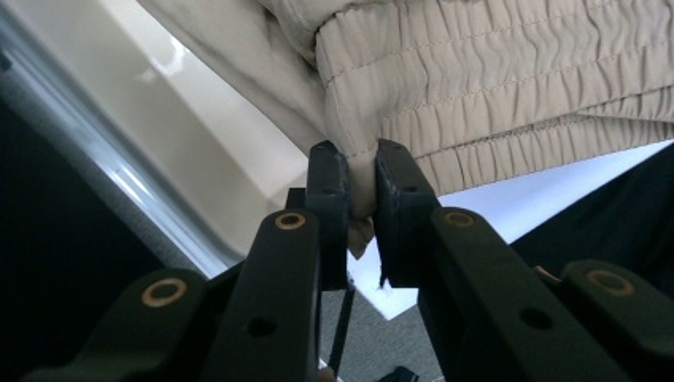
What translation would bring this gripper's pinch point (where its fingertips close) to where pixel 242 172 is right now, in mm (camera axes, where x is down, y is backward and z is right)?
(-10, -160, -78)

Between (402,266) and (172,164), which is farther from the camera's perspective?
(172,164)

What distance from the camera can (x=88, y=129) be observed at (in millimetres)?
208

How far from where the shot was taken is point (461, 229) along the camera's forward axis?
0.072m

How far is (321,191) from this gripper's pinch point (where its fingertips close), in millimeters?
29

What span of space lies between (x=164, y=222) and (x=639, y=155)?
1.083 ft

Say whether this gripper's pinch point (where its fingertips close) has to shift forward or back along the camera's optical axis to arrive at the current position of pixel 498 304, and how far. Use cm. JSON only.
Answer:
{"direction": "back", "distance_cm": 5.6}

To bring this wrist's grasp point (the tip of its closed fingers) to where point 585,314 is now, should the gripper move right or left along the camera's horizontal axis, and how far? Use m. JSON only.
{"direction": "right", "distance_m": 0.036}

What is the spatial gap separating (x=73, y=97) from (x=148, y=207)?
0.077m

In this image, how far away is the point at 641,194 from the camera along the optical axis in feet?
1.077

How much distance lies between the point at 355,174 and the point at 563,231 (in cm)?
33.6

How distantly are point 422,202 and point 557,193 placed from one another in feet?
0.757

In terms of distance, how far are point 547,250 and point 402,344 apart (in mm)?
894

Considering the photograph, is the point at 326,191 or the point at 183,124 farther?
the point at 183,124

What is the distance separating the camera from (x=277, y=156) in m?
0.262

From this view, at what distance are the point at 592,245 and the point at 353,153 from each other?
0.364m

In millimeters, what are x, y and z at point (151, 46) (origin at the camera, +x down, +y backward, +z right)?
(-101, -240, -130)

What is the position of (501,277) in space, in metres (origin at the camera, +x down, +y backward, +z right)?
(0.014, -0.058, 0.028)

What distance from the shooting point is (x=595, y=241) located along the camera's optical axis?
0.346 meters

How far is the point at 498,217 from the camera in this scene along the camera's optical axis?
270 millimetres

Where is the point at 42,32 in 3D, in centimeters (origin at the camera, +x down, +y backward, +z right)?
(-9.1, -19.8, -17.0)

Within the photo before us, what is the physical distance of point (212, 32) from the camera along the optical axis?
0.108 meters

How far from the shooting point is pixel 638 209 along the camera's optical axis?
33.3cm

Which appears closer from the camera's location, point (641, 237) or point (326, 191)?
point (326, 191)

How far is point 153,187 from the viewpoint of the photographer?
8.72 inches

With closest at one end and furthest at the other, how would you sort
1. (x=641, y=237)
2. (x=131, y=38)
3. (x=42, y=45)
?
(x=42, y=45)
(x=131, y=38)
(x=641, y=237)

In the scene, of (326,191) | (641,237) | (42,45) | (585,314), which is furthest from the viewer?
(641,237)
